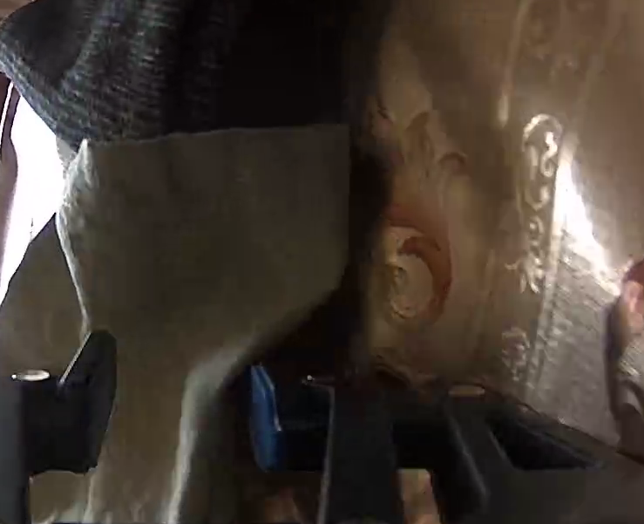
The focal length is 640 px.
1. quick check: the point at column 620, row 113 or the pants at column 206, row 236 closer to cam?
The point at column 620, row 113
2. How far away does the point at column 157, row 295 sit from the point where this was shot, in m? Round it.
0.13 m
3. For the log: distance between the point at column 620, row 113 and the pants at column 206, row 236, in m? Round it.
0.08 m
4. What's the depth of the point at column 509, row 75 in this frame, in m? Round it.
0.10 m
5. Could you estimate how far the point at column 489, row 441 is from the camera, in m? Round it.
0.08 m
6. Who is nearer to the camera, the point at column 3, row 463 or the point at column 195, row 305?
The point at column 3, row 463
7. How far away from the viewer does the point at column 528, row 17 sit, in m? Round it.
0.09 m
